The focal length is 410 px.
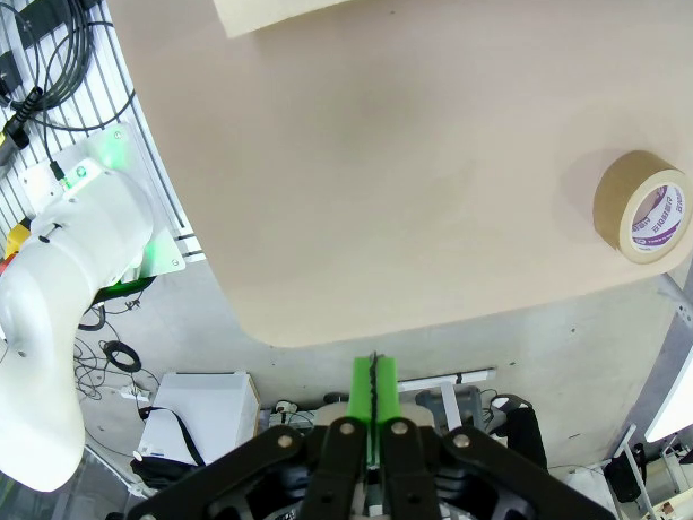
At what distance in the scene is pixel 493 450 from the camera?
9.3cm

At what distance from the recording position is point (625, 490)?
7.697 feet

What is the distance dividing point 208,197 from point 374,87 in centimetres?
18.5

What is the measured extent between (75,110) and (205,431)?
60.55 inches

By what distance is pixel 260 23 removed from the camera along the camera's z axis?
199 millimetres

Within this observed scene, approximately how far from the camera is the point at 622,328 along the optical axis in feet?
5.706

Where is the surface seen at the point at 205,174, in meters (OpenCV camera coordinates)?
(-0.132, -0.080, 0.358)

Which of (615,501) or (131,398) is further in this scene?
(615,501)

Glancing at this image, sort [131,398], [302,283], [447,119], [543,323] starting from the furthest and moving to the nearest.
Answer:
1. [131,398]
2. [543,323]
3. [302,283]
4. [447,119]

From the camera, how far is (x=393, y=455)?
0.092m

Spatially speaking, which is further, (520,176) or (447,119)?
(520,176)

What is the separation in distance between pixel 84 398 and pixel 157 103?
2.483 metres

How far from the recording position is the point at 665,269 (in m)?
0.415

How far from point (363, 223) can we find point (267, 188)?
97mm

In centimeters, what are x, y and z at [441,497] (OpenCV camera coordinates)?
(2.7, 6.8, 10.0)

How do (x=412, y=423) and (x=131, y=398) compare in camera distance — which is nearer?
(x=412, y=423)

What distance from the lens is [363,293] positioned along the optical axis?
43.6 centimetres

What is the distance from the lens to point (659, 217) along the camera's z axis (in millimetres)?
354

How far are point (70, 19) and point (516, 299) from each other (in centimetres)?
65.6

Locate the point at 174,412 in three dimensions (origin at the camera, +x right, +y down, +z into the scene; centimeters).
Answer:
(-80.7, 70.7, 168.8)

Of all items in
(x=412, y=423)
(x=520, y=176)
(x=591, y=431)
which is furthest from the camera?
(x=591, y=431)

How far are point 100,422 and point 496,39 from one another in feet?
9.519

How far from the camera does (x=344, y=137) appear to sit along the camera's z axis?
0.341 m
